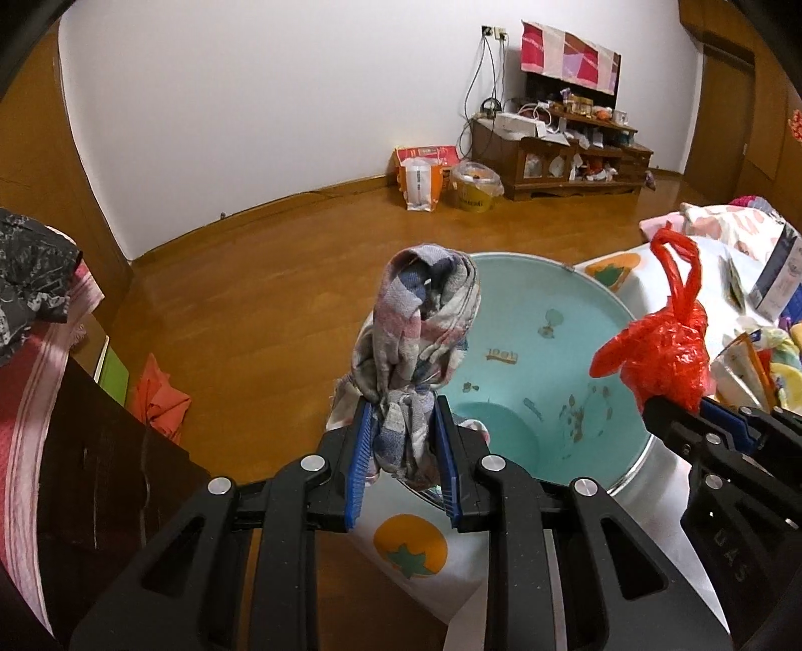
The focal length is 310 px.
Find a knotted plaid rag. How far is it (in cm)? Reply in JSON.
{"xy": [410, 346], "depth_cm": 10.2}
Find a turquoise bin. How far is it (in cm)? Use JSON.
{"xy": [564, 423], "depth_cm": 30.8}
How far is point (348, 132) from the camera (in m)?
1.489
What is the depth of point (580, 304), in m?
0.249
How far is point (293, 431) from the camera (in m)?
0.820
